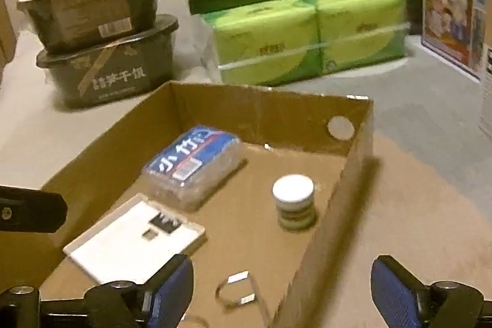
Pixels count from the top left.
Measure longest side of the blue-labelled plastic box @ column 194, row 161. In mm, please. 85 millimeters.
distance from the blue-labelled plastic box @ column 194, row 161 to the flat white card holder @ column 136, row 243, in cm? 8.7 centimeters.
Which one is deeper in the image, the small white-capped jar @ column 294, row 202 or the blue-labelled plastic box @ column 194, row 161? The blue-labelled plastic box.
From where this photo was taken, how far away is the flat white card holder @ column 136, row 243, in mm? 343 millimeters.
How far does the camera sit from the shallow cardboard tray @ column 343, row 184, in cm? 31.1 centimeters.
